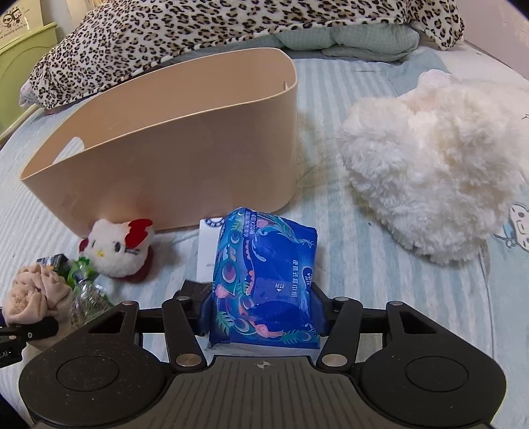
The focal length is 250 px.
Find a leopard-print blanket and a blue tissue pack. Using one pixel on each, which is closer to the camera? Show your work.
Leopard-print blanket: pixel (198, 29), depth ≈ 44.4 cm
Blue tissue pack: pixel (264, 274), depth ≈ 12.4 cm
Depths: 12.4 < 44.4
Closer: blue tissue pack
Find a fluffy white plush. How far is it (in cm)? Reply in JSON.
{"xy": [429, 178], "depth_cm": 14.5}
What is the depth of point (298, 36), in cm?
48.6
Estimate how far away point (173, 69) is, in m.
0.27
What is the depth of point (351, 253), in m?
0.20
